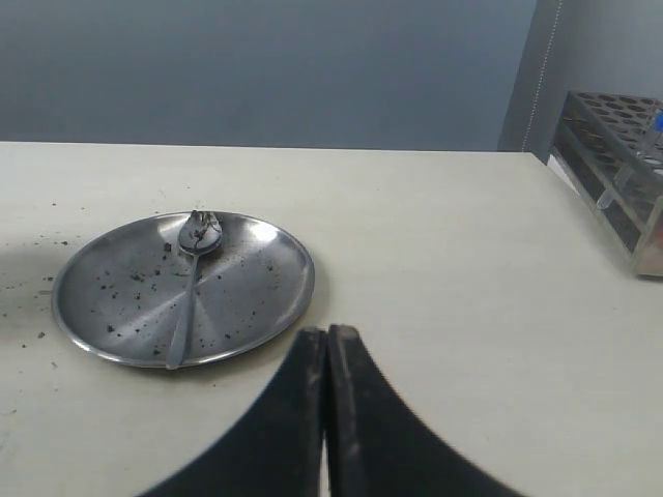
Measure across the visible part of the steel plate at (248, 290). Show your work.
Physical size ≈ 19.9 cm
Edges: (53, 311), (313, 268)
Size in the image = √((313 − 53)² + (311 − 268)²) = 264 px
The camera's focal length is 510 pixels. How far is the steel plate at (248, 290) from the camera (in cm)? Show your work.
Distance = focal length × physical size ÷ size in the image = 510 × 19.9 ÷ 264 = 38.4 cm
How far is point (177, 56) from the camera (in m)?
0.87
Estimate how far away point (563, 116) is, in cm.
68.2
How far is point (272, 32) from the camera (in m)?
0.86
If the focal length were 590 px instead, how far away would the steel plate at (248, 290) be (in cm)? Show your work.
Distance = focal length × physical size ÷ size in the image = 590 × 19.9 ÷ 264 = 44.5 cm
